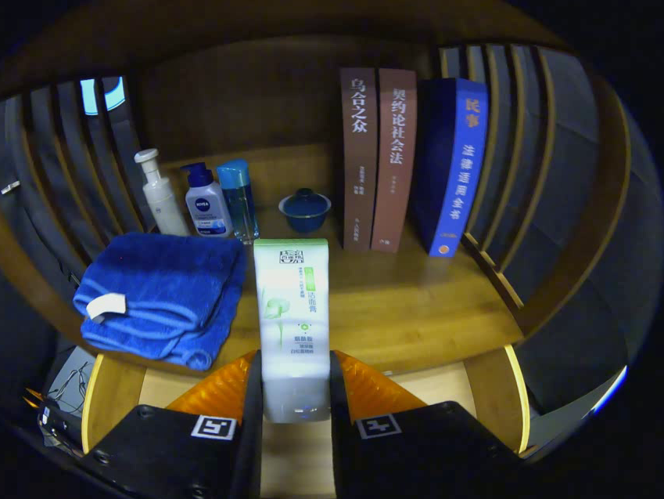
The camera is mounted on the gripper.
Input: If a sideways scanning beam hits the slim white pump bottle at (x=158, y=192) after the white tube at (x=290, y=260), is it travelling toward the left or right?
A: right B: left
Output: B: left
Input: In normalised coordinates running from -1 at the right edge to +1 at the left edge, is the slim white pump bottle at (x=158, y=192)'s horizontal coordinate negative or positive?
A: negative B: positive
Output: B: positive
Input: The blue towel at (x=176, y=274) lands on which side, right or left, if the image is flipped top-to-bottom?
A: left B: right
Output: A: left
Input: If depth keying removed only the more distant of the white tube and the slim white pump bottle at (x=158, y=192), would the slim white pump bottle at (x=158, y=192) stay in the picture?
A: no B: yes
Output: A: no
